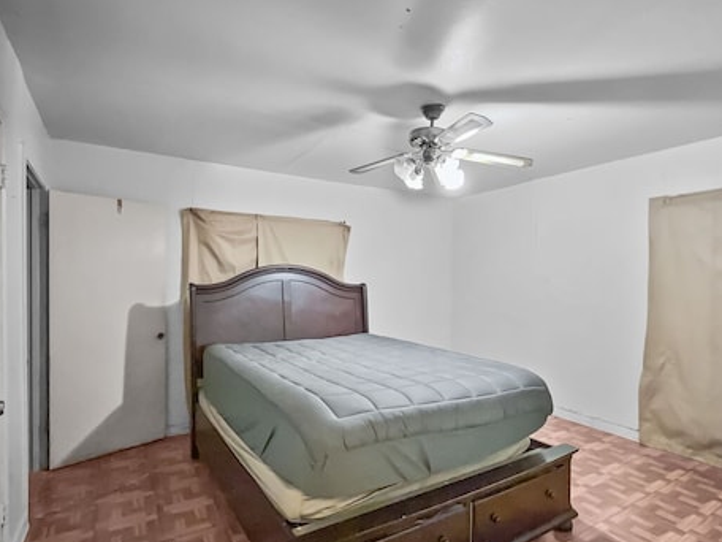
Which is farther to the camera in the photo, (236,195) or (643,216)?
(236,195)

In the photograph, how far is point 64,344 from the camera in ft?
9.96

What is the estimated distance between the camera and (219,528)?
2207 millimetres

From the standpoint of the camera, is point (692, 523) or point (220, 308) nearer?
point (692, 523)

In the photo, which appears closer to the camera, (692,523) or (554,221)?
(692,523)

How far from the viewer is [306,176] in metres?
4.22

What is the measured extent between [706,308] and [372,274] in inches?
117

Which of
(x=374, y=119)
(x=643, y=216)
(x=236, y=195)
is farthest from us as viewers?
(x=236, y=195)

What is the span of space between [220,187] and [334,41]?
90.5 inches

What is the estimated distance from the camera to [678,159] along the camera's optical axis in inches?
123

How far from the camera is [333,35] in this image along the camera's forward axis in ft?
5.93

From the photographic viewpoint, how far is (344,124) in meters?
2.81

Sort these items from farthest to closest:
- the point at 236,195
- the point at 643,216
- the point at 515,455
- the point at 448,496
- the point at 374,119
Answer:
1. the point at 236,195
2. the point at 643,216
3. the point at 374,119
4. the point at 515,455
5. the point at 448,496

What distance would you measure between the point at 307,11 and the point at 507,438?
81.2 inches

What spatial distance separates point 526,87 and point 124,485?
11.1 ft

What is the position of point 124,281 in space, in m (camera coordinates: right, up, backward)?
(-1.83, -0.09, -3.31)

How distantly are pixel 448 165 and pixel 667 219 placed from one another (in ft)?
6.44

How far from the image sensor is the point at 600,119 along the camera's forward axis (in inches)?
103

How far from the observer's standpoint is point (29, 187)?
296 cm

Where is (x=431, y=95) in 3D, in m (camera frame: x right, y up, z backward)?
(0.40, 0.96, -2.33)

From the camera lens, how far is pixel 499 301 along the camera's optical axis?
15.1 feet

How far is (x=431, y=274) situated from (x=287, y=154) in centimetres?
241

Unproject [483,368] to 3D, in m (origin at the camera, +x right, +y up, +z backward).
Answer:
(0.71, -0.56, -2.33)
